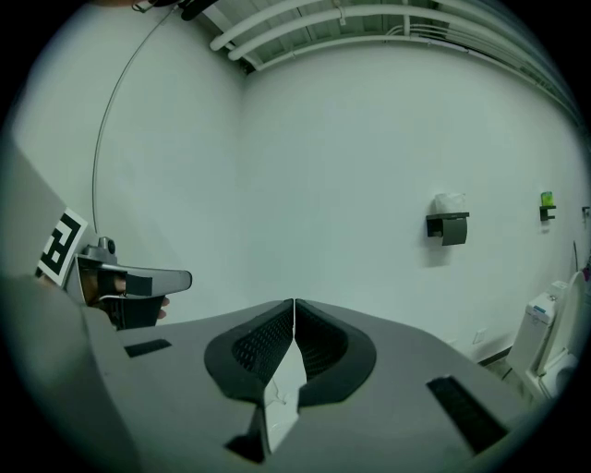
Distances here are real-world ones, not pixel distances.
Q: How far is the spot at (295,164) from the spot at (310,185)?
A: 154 mm
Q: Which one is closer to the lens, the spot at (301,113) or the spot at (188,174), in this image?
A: The spot at (188,174)
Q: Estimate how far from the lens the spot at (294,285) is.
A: 758 mm
